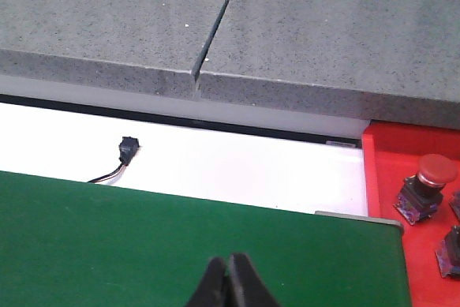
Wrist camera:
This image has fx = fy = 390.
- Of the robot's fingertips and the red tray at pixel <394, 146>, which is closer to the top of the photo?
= the red tray at pixel <394, 146>
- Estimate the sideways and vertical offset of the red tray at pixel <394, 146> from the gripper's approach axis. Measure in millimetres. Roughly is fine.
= right by 210, down by 63
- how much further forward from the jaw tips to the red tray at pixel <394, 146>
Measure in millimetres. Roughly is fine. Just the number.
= 384
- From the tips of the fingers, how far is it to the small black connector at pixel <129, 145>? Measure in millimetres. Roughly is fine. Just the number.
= 408
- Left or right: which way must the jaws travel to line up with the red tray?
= right
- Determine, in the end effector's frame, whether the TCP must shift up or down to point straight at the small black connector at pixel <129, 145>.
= down
